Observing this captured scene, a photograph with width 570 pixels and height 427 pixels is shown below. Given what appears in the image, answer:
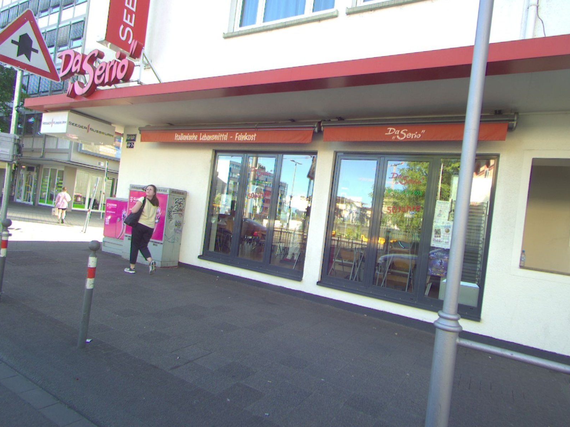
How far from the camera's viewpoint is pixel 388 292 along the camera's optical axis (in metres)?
5.73

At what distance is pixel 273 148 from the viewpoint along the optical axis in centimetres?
714

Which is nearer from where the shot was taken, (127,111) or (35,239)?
(127,111)

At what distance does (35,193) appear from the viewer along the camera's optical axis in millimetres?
26956

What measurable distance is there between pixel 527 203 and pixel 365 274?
9.92ft

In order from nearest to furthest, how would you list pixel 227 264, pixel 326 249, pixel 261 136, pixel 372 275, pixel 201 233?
pixel 372 275
pixel 326 249
pixel 261 136
pixel 227 264
pixel 201 233

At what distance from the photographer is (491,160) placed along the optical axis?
5.13m

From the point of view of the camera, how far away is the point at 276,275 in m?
6.79

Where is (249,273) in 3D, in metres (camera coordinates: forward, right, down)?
(7.20, -0.71, 1.18)

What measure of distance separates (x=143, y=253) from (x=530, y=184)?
22.0 ft

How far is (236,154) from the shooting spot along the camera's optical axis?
25.4 feet

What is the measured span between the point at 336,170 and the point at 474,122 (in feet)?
14.7

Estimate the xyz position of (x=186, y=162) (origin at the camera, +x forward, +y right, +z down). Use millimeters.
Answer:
(8446, -2300, -1156)

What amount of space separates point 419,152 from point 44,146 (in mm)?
29706

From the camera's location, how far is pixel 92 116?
9.22 metres

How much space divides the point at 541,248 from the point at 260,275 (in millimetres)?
5334

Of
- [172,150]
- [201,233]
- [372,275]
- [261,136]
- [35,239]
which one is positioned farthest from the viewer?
[35,239]

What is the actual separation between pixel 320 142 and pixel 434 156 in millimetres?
2035

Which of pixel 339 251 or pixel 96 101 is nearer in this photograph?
pixel 339 251

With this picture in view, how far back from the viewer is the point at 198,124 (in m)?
8.27

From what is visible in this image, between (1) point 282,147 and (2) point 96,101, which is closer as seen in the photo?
(1) point 282,147

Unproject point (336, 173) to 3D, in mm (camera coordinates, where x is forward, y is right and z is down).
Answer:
(6404, 942, -699)

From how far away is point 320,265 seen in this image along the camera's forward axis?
6.39 meters
